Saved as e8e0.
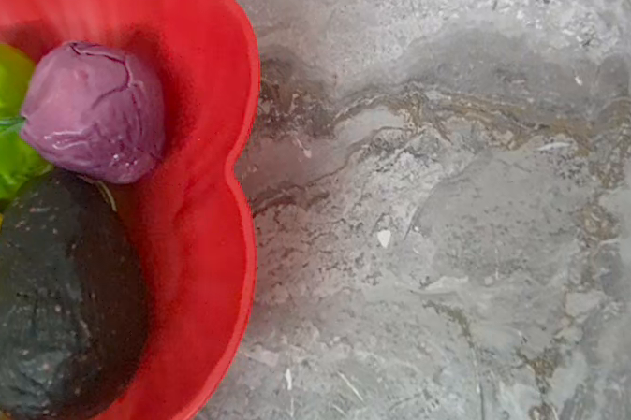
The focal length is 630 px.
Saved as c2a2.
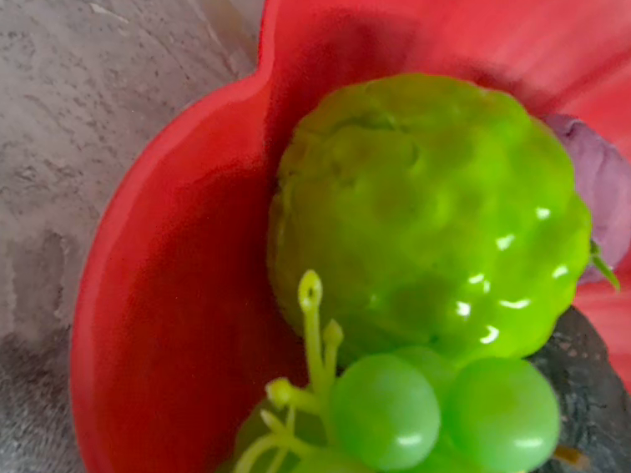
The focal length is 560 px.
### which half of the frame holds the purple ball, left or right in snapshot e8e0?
left

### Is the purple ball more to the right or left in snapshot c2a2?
right

